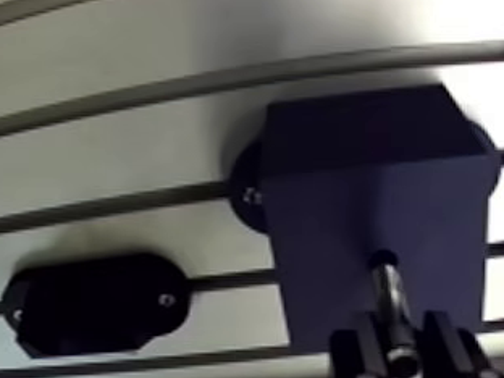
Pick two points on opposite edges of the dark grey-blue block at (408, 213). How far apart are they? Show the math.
Real size ≈ 7.6 cm
Edge pixels: (261, 230), (489, 204)
Size in pixels = √((489 - 261)² + (230 - 204)²) = 229 px
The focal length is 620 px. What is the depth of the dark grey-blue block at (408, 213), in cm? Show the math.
Depth = focal length × real size / size in pixels = 620 × 7.6 / 229 = 20.6 cm
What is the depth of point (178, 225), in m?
0.28
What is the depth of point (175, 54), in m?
0.23
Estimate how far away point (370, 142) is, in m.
0.20
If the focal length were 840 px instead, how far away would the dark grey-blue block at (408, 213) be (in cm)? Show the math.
Depth = focal length × real size / size in pixels = 840 × 7.6 / 229 = 27.9 cm
